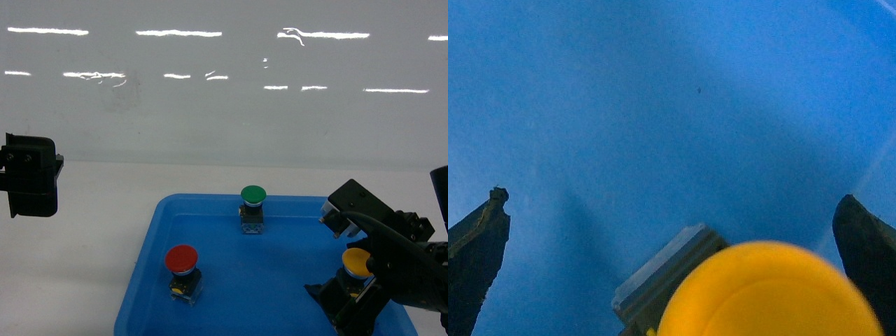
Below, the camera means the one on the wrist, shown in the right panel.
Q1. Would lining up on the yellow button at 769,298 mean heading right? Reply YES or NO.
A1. YES

